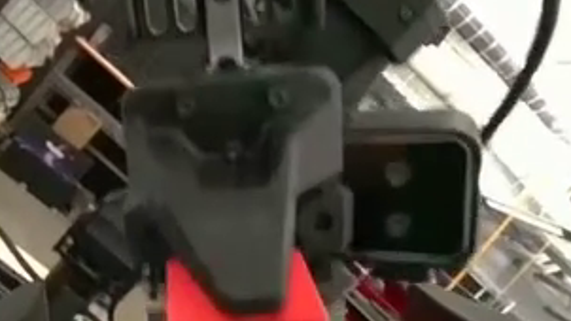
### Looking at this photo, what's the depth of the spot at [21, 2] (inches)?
93.6in

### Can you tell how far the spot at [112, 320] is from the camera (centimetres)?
58.8cm

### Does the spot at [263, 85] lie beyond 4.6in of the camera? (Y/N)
Y

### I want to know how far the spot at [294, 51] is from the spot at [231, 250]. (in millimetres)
80mm

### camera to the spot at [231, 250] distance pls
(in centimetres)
12.7cm

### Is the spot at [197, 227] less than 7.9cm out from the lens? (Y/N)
N

